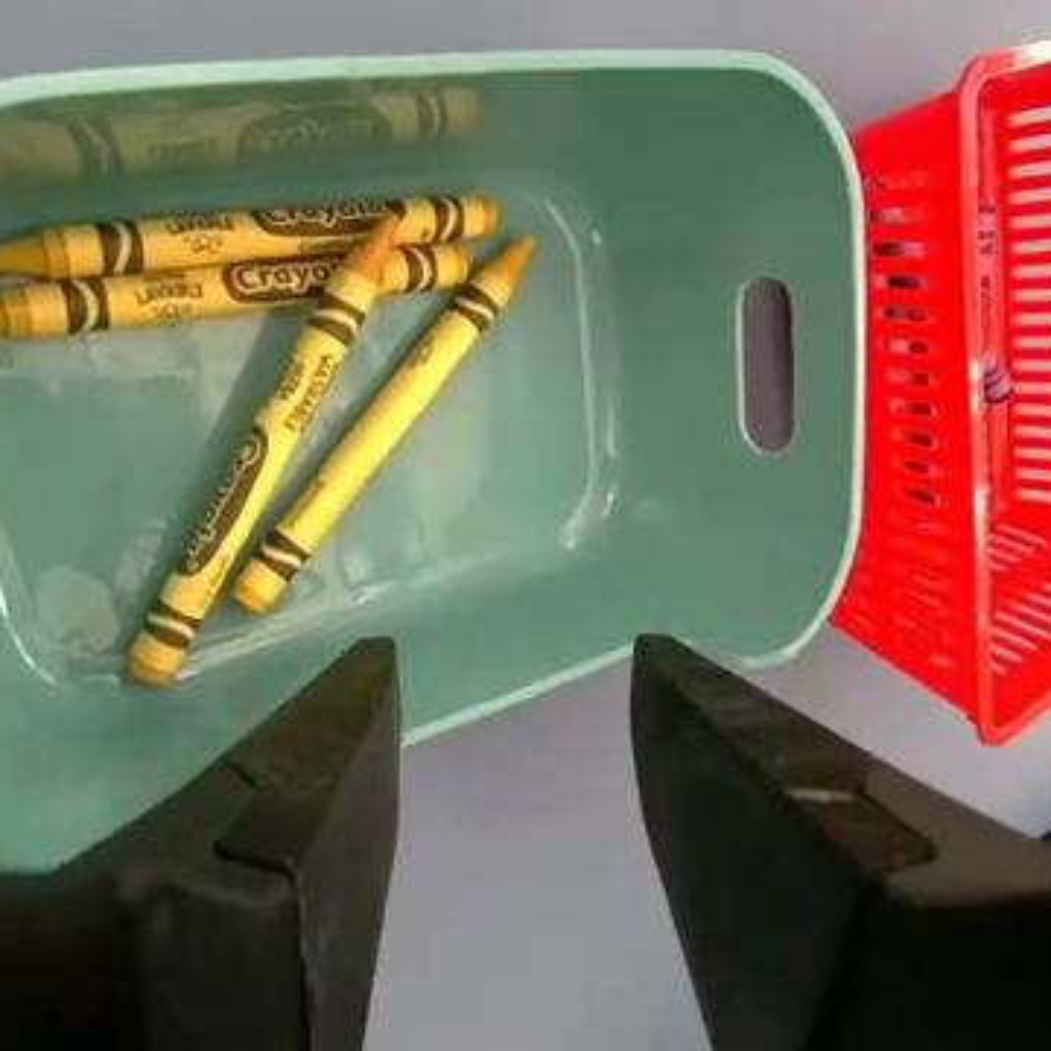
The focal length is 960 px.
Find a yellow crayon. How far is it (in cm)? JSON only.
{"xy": [448, 340], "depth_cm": 18.5}
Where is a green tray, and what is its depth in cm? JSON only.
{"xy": [576, 515], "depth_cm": 21.6}
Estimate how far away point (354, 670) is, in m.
0.091
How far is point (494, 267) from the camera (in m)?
0.189
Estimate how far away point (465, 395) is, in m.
0.197
